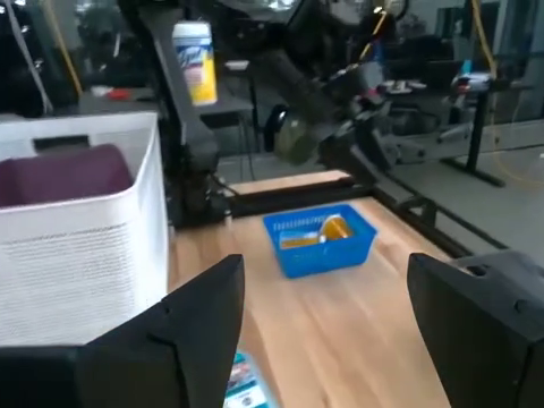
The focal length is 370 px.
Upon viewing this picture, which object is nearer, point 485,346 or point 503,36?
point 485,346

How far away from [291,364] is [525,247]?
2287 mm

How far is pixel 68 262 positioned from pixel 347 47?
0.354 meters

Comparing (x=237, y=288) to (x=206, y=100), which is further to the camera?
(x=206, y=100)

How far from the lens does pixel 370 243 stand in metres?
0.540

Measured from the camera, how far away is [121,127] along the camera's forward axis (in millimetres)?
613

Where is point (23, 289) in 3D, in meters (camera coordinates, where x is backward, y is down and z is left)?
(-0.307, 0.068, 0.197)

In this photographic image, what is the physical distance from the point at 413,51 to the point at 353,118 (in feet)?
11.376

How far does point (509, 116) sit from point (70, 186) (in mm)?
5073

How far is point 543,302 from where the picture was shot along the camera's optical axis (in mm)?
404

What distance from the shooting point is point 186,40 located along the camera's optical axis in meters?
1.069

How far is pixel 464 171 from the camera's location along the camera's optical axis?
3.291 m

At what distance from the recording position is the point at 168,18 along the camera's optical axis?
0.623 meters

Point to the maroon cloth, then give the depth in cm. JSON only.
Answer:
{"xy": [36, 181], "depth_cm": 41.5}

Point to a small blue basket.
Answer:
(320, 240)

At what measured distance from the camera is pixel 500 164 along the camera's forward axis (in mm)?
3373

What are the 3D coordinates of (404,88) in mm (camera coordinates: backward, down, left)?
(-2554, -815, -938)

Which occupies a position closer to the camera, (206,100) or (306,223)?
(306,223)

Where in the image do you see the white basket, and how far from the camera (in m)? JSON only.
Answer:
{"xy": [53, 278], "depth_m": 0.308}

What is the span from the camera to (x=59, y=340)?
13.29 inches
